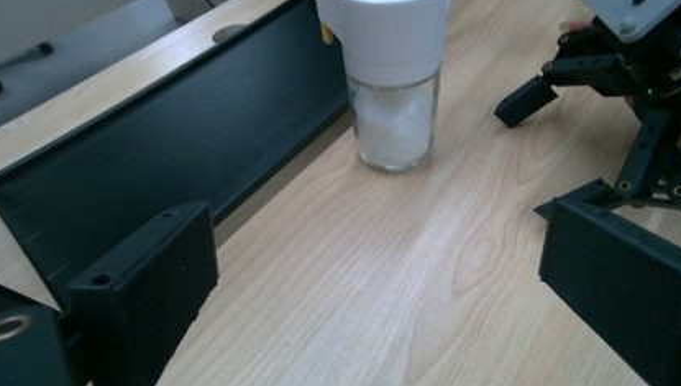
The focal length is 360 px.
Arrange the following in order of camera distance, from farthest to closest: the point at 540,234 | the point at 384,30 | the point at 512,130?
the point at 512,130 → the point at 540,234 → the point at 384,30

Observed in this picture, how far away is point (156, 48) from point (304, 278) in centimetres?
35.3

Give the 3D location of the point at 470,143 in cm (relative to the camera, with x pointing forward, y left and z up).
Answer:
(24.9, -9.1, 3.4)

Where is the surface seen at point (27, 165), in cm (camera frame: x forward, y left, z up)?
(26.7, 23.9, 2.1)

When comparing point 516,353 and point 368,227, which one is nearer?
point 516,353

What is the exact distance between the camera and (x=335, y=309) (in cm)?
18.6

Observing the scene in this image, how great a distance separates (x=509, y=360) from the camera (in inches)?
6.29

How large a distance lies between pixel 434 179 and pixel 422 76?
77mm

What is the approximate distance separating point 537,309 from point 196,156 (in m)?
0.235

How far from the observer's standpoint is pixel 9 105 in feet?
5.095

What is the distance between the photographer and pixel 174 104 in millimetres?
307

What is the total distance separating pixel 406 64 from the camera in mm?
169

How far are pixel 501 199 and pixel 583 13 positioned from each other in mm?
251

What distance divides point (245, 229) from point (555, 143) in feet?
0.700

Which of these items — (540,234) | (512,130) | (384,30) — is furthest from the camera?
(512,130)

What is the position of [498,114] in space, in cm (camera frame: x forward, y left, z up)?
(24.1, -10.7, 5.4)

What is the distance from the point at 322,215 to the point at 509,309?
116 millimetres

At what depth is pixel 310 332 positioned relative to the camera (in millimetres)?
180

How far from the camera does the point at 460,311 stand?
0.177 metres

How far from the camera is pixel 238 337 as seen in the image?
18.4 cm

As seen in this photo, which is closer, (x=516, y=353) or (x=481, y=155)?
(x=516, y=353)

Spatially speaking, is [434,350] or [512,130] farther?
[512,130]

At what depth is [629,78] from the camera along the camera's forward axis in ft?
0.586
